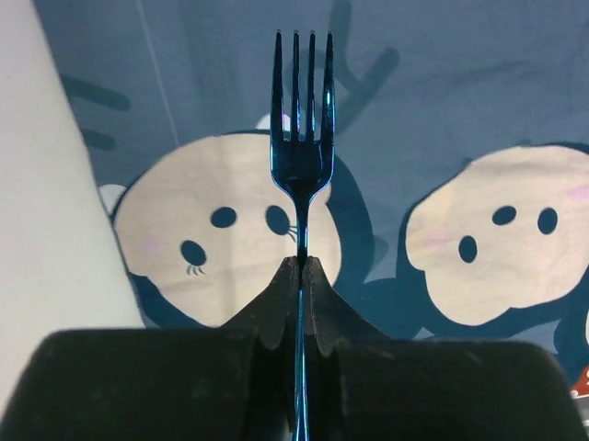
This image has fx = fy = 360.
Q: the depth at the spot at pixel [98, 29]?
A: The spot at pixel [98, 29] lies at roughly 173mm from the camera.
Q: What's the z-distance of the spot at pixel [98, 343] from the camera?
A: From the look of it, the spot at pixel [98, 343] is 34mm from the camera.
Q: is the spot at pixel [300, 264] nearer to camera compared to the spot at pixel [53, 216]
Answer yes or no.
A: Yes
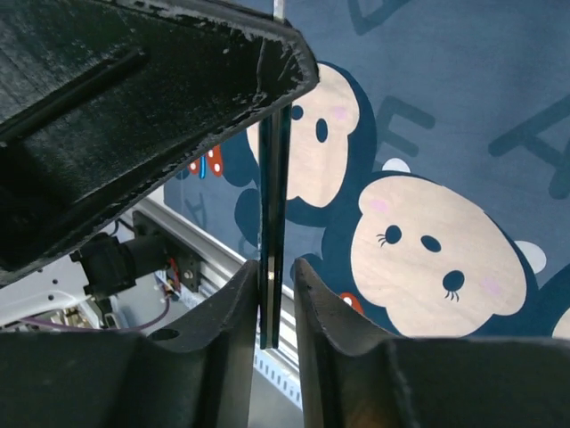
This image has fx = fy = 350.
Q: the depth at the spot at pixel [103, 26]?
A: The spot at pixel [103, 26] lies at roughly 66mm from the camera.
Q: What's the z-distance of the spot at pixel [296, 201] from the camera?
A: From the look of it, the spot at pixel [296, 201] is 347mm from the camera.
Q: is the spot at pixel [231, 82] nearer to camera compared to the spot at pixel [354, 21]
Answer yes or no.
A: Yes
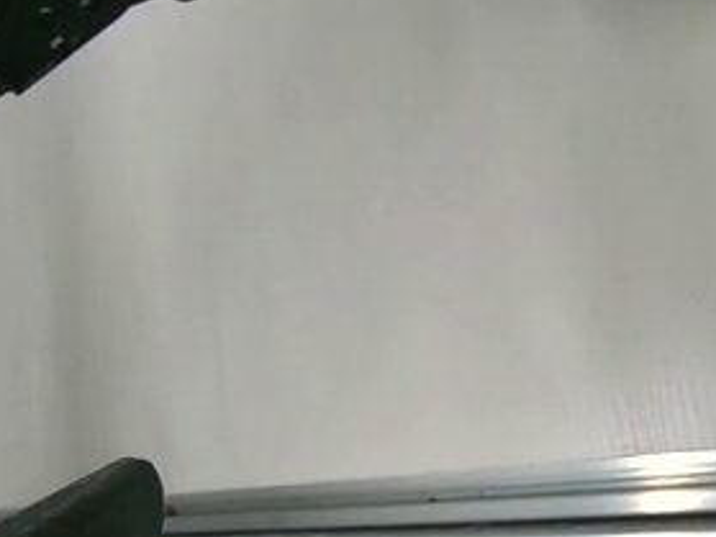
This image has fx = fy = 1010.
Q: the depth at the spot at pixel [642, 32]?
A: The spot at pixel [642, 32] lies at roughly 382mm from the camera.
Q: What's the z-distance of the spot at pixel [221, 147] from the camera?
A: From the look of it, the spot at pixel [221, 147] is 571mm from the camera.
Q: is the spot at pixel [355, 42] nearer to camera compared to the spot at pixel [162, 127]
Answer yes or no.
A: Yes
